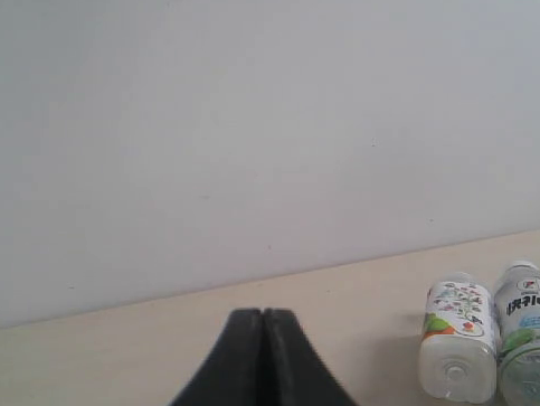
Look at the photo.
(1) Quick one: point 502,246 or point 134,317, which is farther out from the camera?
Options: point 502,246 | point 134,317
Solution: point 502,246
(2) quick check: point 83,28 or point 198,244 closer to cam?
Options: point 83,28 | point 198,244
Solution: point 83,28
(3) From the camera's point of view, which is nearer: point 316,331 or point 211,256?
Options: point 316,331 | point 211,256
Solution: point 316,331
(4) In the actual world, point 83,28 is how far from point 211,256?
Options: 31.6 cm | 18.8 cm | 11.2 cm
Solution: 31.6 cm
